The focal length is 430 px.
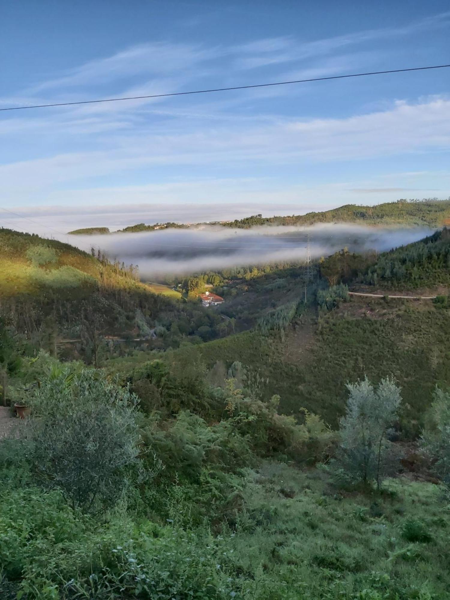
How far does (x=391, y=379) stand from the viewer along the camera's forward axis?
3688 cm

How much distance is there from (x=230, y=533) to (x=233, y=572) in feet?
10.0

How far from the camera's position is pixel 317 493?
1270 cm

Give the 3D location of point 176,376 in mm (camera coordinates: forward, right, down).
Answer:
(14500, -1618, 2539)

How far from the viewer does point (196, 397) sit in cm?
1469

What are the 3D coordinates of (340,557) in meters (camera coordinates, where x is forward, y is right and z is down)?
(7.46, 1.98, 4.42)

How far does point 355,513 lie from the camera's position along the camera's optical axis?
11.1m

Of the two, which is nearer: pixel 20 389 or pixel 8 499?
pixel 8 499

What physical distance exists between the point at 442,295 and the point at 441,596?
44.4 metres

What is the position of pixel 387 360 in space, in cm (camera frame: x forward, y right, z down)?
(4062, 1520, 568)

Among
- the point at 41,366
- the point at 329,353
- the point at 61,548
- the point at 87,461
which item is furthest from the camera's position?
the point at 329,353

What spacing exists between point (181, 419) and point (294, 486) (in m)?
3.76

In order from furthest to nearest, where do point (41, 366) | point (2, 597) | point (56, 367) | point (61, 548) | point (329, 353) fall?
point (329, 353) > point (41, 366) > point (56, 367) > point (61, 548) > point (2, 597)

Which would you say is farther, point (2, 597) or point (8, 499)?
point (8, 499)

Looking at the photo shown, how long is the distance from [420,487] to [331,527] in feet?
26.1

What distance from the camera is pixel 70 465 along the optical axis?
5137 mm

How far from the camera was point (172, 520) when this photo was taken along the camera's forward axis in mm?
7074

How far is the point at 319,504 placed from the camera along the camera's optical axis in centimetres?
1141

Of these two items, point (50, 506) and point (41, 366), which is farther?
point (41, 366)

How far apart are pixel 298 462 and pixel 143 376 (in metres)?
6.96

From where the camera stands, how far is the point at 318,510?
10547 millimetres

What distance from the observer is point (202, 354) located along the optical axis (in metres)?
45.1

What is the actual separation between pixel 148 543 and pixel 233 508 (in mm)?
5075
